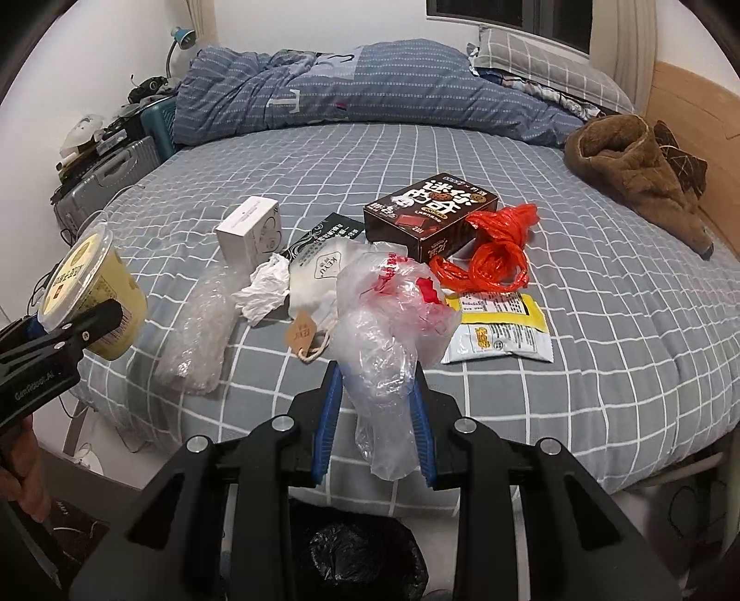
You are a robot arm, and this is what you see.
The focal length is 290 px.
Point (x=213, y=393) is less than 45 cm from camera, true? Yes
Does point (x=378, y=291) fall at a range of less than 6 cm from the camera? No
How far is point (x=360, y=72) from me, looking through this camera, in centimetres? 67.5 cm
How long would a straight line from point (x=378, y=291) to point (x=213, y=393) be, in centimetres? 18.9 cm
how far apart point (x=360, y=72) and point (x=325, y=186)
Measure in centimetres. 55.8 cm
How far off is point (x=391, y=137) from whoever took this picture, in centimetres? 67.8 cm
